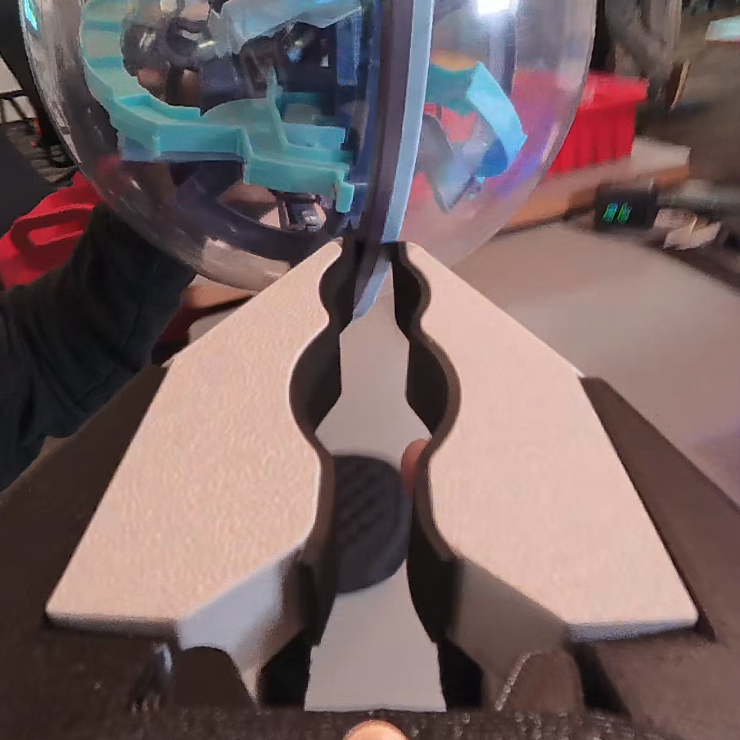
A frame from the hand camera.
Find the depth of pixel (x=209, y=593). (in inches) The depth is 2.7 in.
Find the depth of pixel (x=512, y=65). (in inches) The depth is 5.6 in.
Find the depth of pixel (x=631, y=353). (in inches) The depth is 24.5 in.
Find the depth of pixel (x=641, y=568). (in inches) The depth is 2.8 in.
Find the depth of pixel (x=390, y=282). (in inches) The depth is 31.9 in.
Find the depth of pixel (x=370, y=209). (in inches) The depth is 5.3 in.
